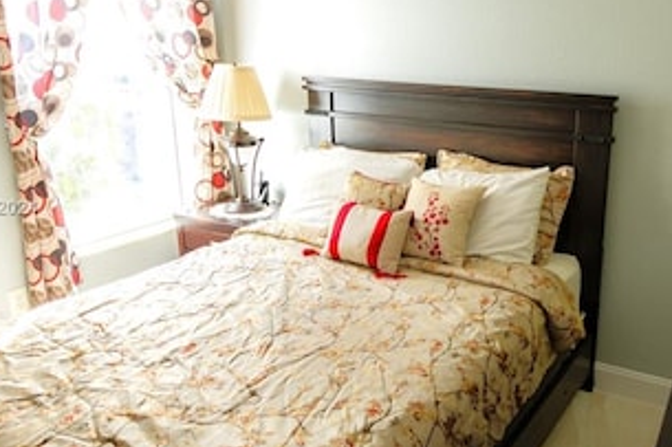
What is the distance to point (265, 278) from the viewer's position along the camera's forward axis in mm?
2465

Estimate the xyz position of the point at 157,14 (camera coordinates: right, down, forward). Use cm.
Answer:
(-85, -104, 337)

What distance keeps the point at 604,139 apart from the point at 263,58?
1904 mm

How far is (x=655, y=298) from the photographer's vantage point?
97.8 inches

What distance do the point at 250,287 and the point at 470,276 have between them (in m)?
0.80

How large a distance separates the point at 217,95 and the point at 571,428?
2.25 m

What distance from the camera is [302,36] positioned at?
332 cm

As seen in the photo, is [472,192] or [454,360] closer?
[454,360]

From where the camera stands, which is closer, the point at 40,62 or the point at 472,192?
the point at 472,192

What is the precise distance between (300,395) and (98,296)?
3.40 ft

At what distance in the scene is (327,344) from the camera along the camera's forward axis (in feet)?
6.35

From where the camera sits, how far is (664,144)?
2.33m

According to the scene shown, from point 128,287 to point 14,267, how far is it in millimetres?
875

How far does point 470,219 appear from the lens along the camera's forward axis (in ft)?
7.99

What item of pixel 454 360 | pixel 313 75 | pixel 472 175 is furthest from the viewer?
pixel 313 75

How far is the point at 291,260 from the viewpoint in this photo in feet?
8.54

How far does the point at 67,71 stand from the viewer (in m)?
3.06

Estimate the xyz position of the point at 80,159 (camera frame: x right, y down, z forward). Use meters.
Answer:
(-1.21, -0.32, 3.43)

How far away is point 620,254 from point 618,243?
49 millimetres

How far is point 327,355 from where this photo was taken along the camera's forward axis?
1.87 m

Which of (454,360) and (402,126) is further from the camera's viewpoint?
(402,126)

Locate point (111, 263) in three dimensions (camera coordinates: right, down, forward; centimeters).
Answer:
(-109, 20, 350)

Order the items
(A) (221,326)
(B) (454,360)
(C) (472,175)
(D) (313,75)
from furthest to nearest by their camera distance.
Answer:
(D) (313,75)
(C) (472,175)
(A) (221,326)
(B) (454,360)
